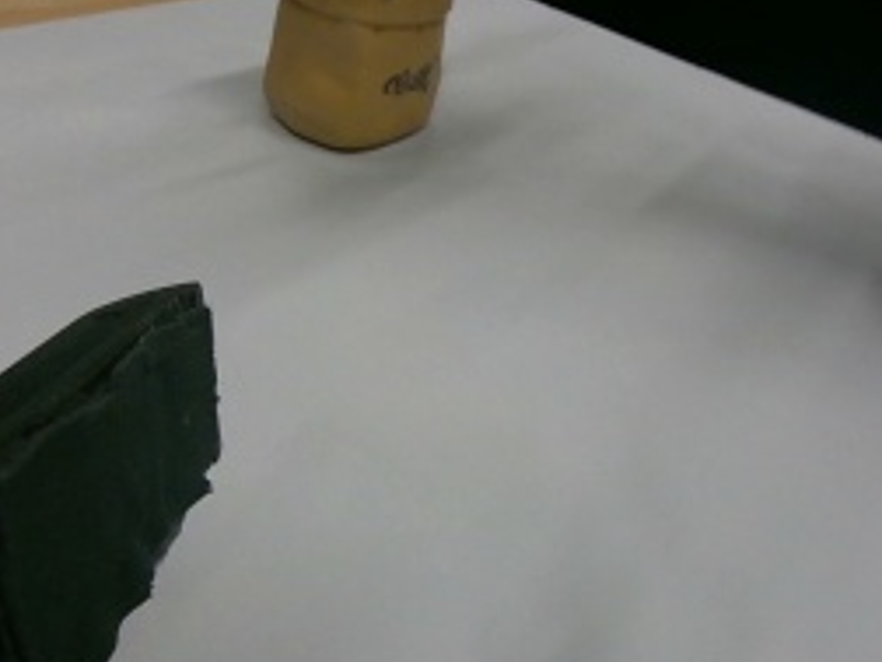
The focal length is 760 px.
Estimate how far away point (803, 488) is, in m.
0.24
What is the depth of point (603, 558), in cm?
20.8
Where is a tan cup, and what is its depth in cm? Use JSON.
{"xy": [355, 64], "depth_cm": 32.8}
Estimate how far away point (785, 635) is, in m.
0.20
